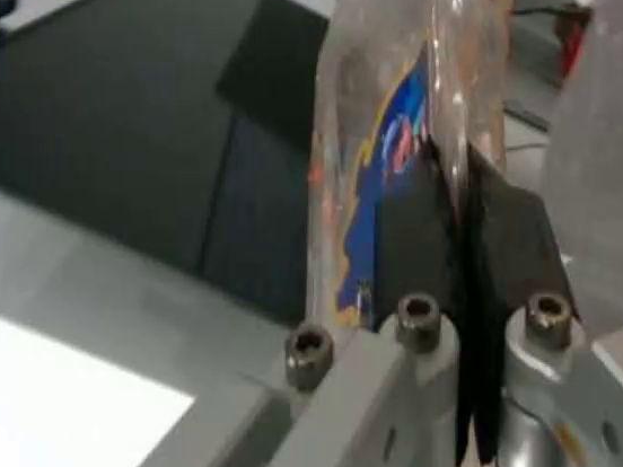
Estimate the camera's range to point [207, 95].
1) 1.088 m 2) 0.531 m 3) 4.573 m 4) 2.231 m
1
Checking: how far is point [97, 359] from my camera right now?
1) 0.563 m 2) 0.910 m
2
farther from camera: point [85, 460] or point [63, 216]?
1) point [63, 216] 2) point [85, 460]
2
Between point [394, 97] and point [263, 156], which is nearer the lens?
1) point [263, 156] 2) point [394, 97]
2
